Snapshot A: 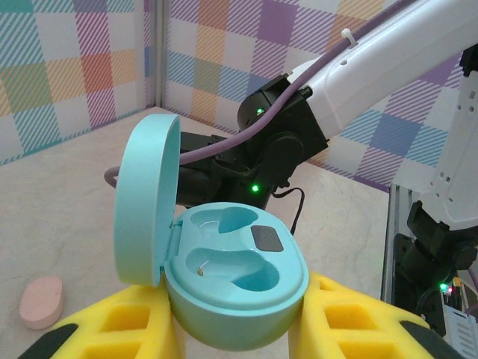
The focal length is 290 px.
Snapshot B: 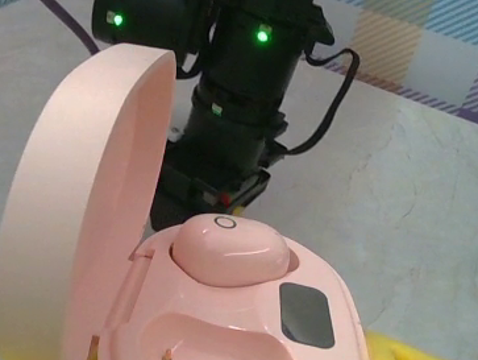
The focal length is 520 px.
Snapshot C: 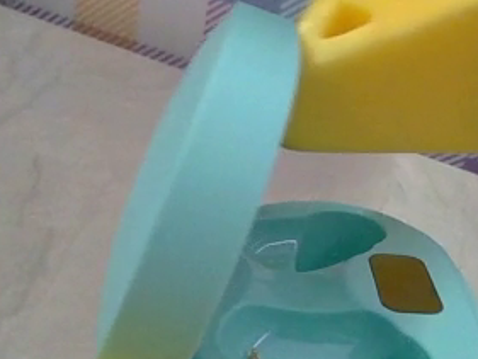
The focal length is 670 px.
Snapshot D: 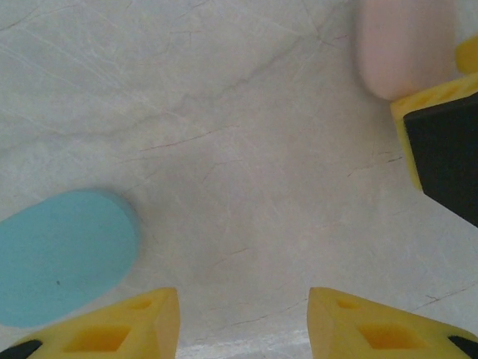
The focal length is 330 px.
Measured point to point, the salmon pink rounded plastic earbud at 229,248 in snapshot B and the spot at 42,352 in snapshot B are 33 millimeters apart.
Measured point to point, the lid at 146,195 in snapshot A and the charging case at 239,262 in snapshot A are 38 millimeters apart.
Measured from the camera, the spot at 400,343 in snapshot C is 78 millimeters away.
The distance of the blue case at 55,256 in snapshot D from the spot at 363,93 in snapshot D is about 152 millimeters.
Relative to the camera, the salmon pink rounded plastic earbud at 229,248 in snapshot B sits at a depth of 84 millimeters.
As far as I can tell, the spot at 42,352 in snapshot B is 60 millimeters from the camera.
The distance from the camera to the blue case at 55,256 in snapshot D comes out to 115 millimeters.
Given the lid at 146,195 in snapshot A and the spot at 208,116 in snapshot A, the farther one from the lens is the spot at 208,116 in snapshot A.
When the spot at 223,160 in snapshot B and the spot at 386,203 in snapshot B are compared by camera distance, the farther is the spot at 386,203 in snapshot B.
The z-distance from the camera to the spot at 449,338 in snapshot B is 404 millimeters.
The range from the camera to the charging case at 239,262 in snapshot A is 82 millimeters.
